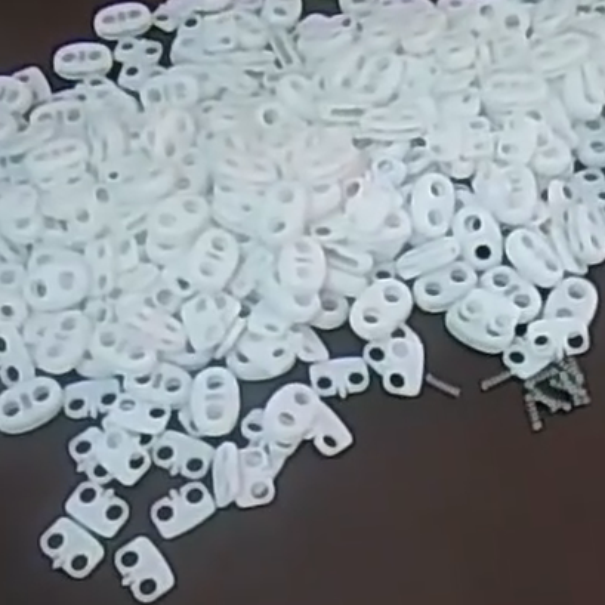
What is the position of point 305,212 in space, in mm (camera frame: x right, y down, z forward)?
(1, -29, 332)

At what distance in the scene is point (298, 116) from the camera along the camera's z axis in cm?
36.1

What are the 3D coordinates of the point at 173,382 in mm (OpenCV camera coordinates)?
(-41, 25, 326)

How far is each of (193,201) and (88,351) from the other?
0.060 meters

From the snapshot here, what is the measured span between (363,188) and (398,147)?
2.5cm

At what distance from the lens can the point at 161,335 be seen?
1.068 feet

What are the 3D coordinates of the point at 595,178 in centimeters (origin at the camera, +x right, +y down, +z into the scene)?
(10.3, -4.4, 36.5)

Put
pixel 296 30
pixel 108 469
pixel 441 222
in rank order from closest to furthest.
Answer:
pixel 108 469 < pixel 441 222 < pixel 296 30

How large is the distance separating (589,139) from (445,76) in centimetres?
5.6

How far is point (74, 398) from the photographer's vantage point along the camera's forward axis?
32.7 centimetres

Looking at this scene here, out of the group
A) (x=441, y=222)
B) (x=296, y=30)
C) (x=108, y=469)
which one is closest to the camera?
(x=108, y=469)

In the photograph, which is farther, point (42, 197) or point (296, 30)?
point (296, 30)

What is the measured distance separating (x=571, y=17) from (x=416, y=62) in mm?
64

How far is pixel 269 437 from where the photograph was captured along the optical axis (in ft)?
1.034

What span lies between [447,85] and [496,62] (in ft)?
0.066

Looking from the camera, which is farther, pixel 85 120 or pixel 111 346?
pixel 85 120

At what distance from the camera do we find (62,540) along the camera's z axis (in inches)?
11.98

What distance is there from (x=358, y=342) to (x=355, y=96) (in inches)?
3.68

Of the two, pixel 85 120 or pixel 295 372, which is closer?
pixel 295 372

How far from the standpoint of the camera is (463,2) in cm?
40.5

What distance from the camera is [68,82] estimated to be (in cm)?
39.7

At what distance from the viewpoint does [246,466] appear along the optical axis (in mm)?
310

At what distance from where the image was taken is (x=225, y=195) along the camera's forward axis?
0.337m
